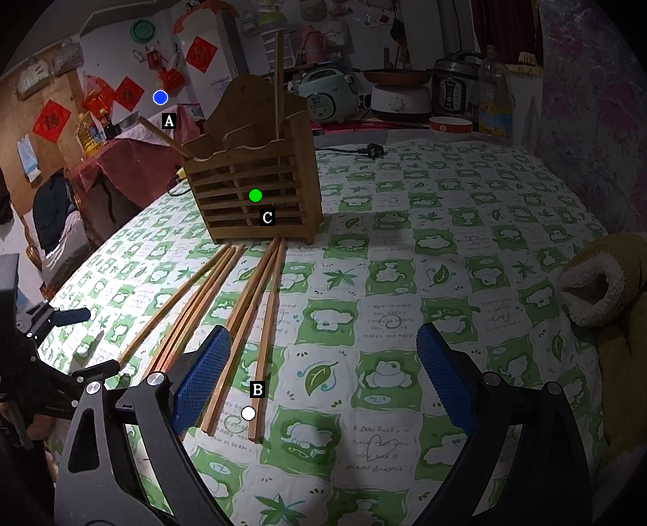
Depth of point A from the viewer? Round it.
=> 77 inches
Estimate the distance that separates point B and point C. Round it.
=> 8 inches
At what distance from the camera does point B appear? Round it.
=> 5 inches
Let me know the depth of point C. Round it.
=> 10 inches
